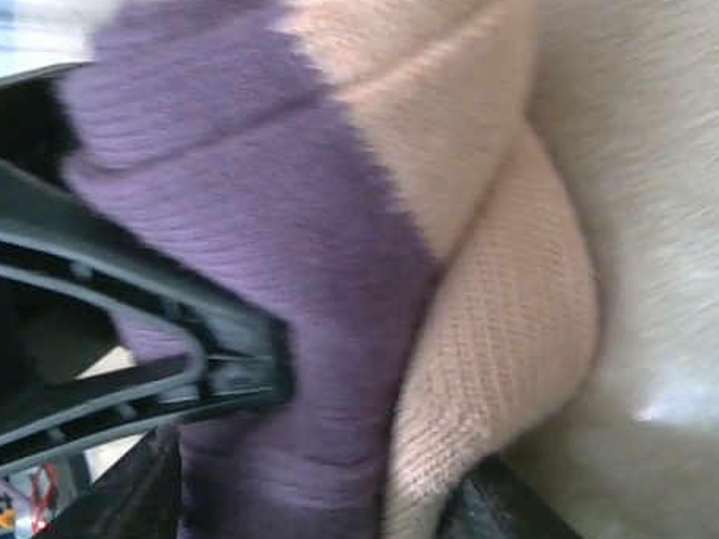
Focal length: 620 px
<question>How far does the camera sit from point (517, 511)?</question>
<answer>I'd say 7.1 centimeters.</answer>
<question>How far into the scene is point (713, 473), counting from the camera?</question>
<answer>About 7.3 centimeters from the camera.</answer>
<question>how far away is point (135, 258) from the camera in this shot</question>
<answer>7.9 centimeters from the camera.</answer>
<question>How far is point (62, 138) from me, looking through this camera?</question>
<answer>It's roughly 12.5 centimeters from the lens.</answer>
